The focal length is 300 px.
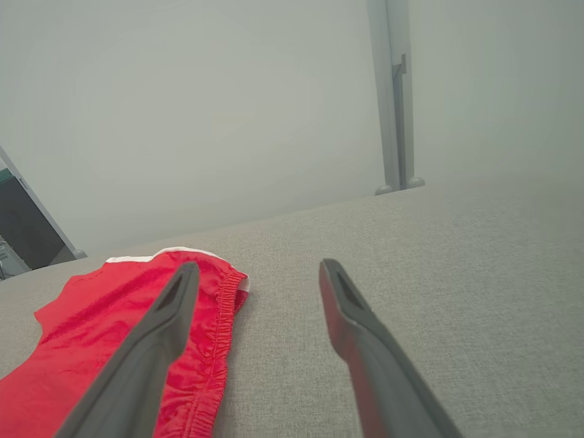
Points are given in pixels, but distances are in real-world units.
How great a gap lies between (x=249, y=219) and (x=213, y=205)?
0.345 ft

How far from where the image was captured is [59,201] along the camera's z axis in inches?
31.14

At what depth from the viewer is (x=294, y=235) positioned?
406 millimetres

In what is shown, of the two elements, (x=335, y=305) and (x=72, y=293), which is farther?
(x=72, y=293)

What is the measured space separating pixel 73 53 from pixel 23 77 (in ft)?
0.50

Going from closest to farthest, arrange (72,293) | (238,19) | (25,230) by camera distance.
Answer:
(72,293) < (238,19) < (25,230)

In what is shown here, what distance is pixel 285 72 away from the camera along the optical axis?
621 mm

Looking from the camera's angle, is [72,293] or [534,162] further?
[534,162]

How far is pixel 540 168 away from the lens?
72.8cm

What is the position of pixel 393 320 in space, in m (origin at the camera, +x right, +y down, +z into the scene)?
(0.084, 0.085, 0.263)

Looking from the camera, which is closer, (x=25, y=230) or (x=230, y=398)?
(x=230, y=398)

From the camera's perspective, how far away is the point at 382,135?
693mm

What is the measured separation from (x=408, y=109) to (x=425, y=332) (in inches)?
21.62

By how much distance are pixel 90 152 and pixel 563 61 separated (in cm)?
105.4

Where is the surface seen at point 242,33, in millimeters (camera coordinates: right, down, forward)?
(-98, -369, 581)

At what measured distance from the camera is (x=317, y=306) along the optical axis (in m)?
0.29

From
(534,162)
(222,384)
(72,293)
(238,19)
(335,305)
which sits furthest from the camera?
(534,162)

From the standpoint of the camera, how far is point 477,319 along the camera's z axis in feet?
0.82

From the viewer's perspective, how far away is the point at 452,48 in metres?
0.61

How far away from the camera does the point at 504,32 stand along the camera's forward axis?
593 millimetres

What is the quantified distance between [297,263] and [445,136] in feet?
1.75

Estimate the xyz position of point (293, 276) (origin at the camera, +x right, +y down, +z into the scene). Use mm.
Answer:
(1, 63, 333)

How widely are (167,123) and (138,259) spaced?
37.6cm
